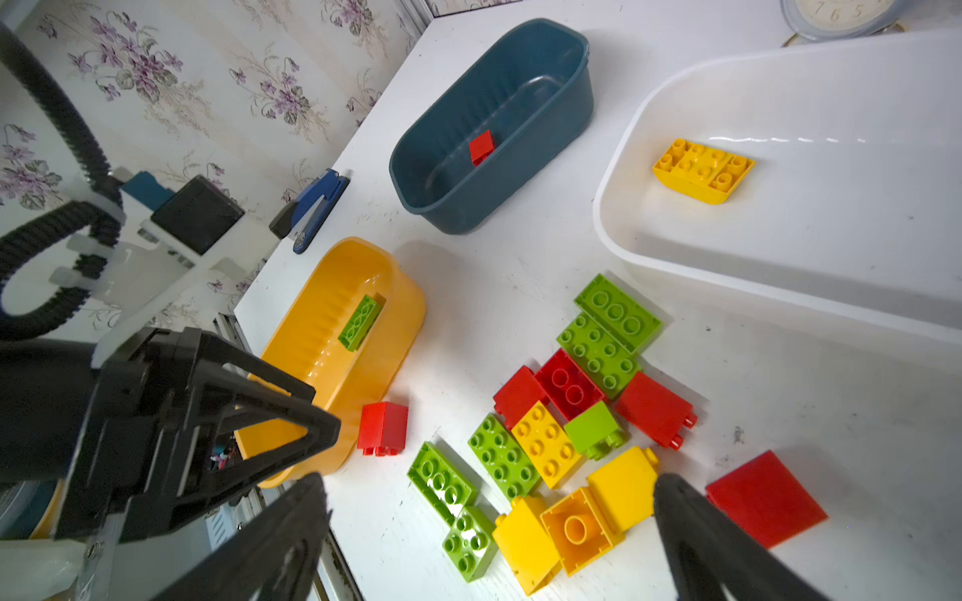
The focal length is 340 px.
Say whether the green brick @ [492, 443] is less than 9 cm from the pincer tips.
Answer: no
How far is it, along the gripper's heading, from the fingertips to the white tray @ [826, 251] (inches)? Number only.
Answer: 5.7
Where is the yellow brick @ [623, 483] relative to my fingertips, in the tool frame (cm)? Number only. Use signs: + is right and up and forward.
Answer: [8.3, -9.5, 7.1]
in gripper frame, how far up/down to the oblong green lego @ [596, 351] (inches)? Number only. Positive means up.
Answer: -2.6
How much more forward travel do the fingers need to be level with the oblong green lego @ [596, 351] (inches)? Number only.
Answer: 6.0
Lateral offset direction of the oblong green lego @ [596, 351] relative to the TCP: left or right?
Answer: right
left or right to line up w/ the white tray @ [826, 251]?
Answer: right
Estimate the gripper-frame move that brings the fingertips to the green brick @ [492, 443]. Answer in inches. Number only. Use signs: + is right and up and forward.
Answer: [0.3, -5.3, 5.3]
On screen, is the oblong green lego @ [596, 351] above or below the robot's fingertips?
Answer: above
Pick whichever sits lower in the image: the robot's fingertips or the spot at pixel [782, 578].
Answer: the spot at pixel [782, 578]
